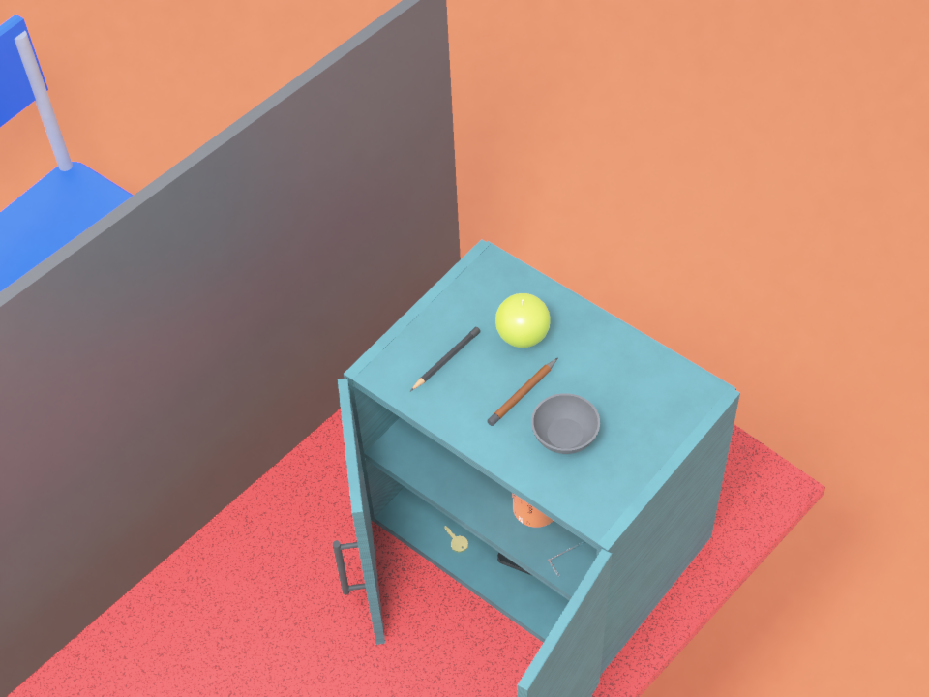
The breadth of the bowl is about 0.09 m.
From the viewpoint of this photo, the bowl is 2.01 m away.
